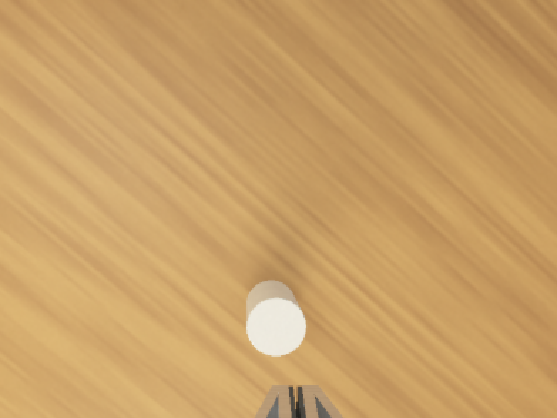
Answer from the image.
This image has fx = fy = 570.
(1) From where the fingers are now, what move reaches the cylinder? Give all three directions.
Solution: left: 5 millimeters / up: 3 millimeters / forward: 50 millimeters
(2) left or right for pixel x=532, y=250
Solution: right
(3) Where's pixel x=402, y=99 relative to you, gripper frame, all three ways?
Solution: right: 52 millimeters / up: 78 millimeters / forward: 114 millimeters
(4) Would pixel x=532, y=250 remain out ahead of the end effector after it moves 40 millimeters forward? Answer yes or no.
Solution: yes
